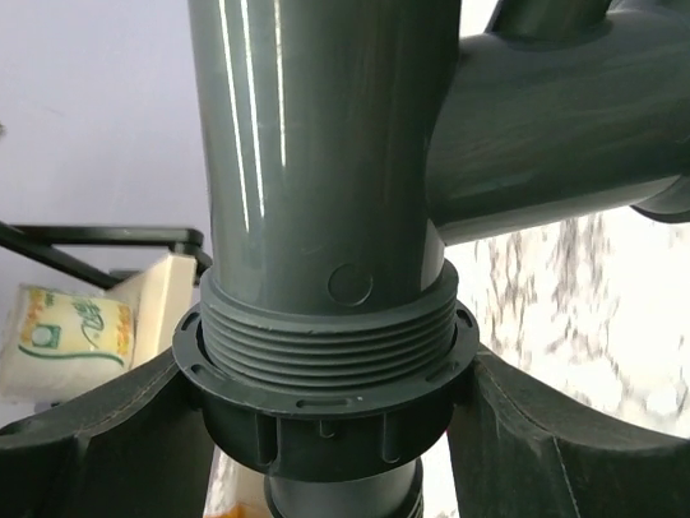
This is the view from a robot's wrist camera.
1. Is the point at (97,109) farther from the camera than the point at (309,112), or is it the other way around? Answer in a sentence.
Measured from the camera, the farther of the point at (97,109) and the point at (309,112) is the point at (97,109).
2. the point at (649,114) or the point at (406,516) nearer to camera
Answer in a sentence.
Of the point at (649,114) and the point at (406,516), the camera is closer to the point at (649,114).
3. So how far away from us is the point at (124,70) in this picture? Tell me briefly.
The point at (124,70) is at a depth of 622 mm.
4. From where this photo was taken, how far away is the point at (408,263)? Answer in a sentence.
The camera is separated from the point at (408,263) by 95 mm.
